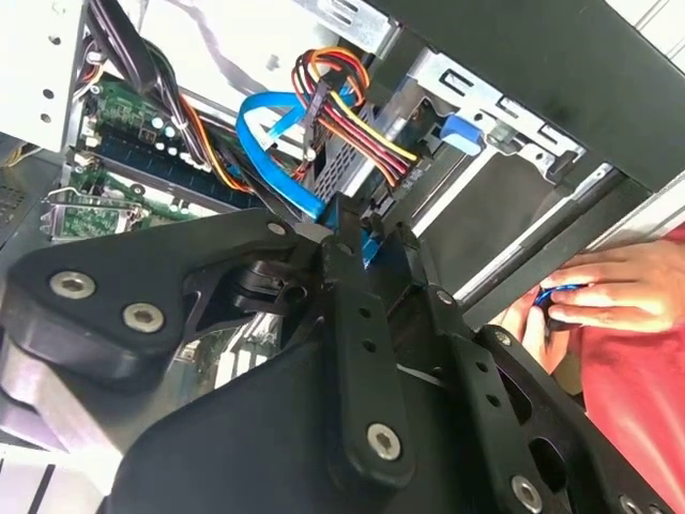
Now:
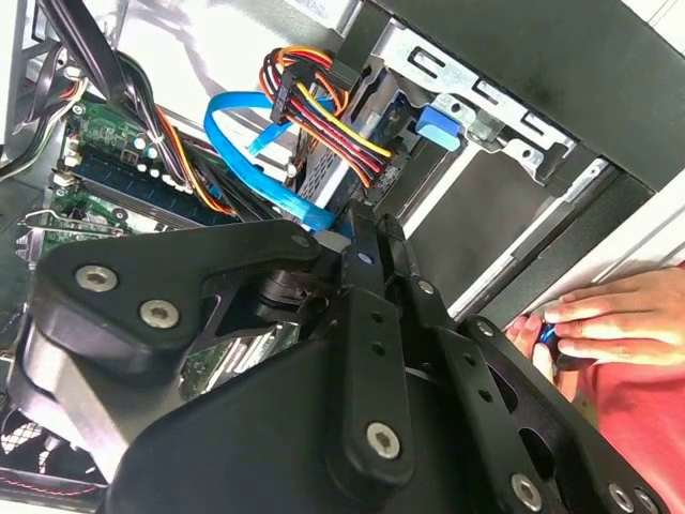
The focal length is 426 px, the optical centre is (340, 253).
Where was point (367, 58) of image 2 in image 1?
[402, 78]
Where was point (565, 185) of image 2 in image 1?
[573, 186]
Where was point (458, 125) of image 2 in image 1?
[479, 131]
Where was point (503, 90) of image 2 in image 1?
[524, 106]
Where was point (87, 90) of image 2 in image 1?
[105, 71]
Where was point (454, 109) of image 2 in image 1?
[476, 118]
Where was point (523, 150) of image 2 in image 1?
[537, 153]
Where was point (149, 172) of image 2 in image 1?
[167, 151]
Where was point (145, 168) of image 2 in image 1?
[163, 147]
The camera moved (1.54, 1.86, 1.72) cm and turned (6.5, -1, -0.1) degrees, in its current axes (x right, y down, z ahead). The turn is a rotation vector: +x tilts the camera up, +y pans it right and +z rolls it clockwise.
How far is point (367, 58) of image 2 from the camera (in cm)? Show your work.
Match in image 1: (402, 78)
Lens distortion: small
With the camera's turn undone = (402, 78) rotated by (-6.5, 1, 0.1) degrees = (407, 132)
Shift in y = 132 - 58 = 74 px
Pixels from centre = 132 - 253 = -121 px
Depth = (focal length * move down - pixels from centre * move ahead) / shift = (426 * 1.86 - (-121) * 1.72) / 74 = (792.36 - (-208.12)) / 74 = 1000.48 / 74 = 13.5 cm
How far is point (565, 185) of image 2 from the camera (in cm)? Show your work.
Match in image 1: (573, 186)
Lens distortion: small
With the camera's turn undone = (573, 186) rotated by (-6.5, 1, 0.1) degrees = (580, 235)
Shift in y = 235 - 185 = 50 px
Pixels from centre = 235 - 253 = -18 px
Depth = (focal length * move down - pixels from centre * move ahead) / shift = (426 * 1.86 - (-18) * 1.72) / 50 = (792.36 - (-30.96)) / 50 = 823.32 / 50 = 16.5 cm
